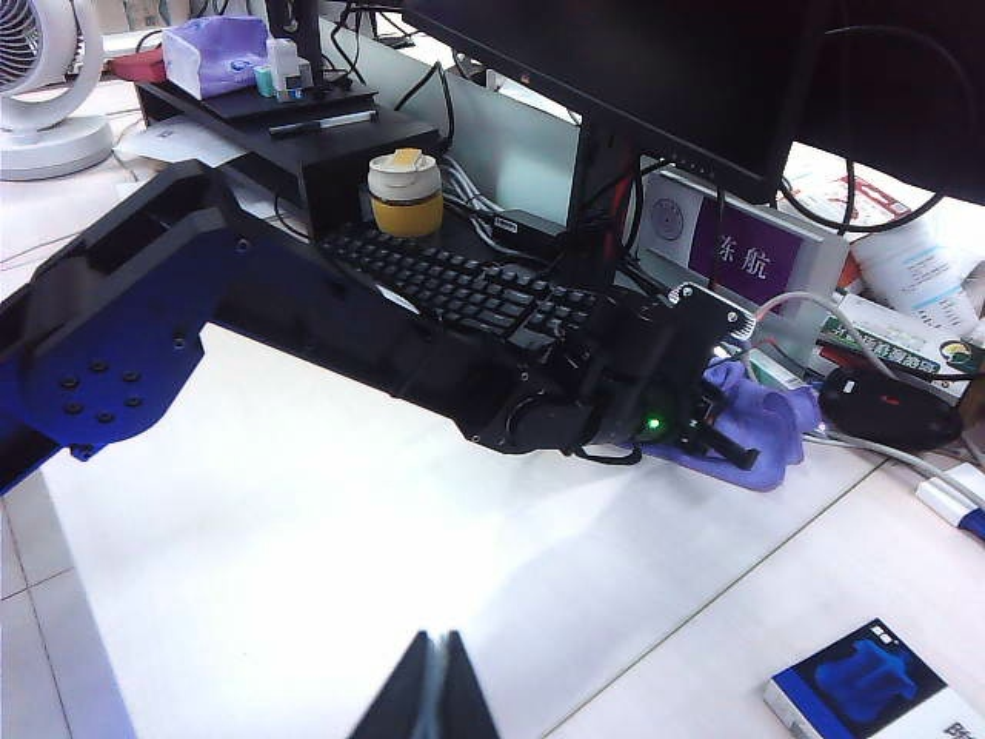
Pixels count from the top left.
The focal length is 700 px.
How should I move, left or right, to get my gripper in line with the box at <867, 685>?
right

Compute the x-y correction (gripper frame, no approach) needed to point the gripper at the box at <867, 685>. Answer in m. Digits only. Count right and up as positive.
(0.227, -0.306)

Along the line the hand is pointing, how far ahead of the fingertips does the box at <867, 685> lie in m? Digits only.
0.205

